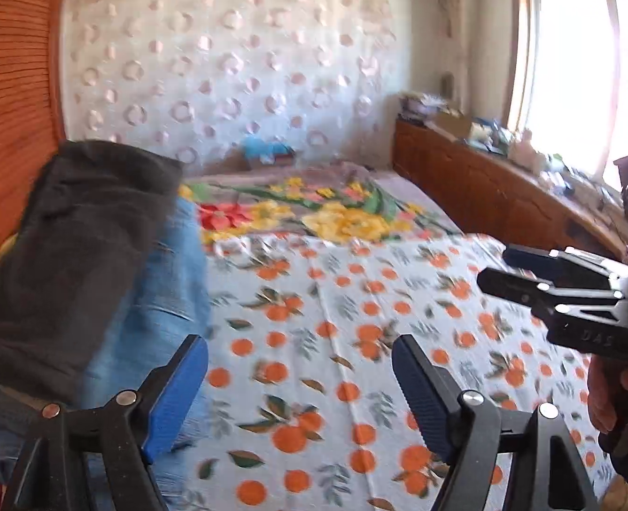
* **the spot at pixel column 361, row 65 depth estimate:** 1.71 m
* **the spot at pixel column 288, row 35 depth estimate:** 1.48 m
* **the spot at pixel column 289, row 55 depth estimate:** 1.56 m
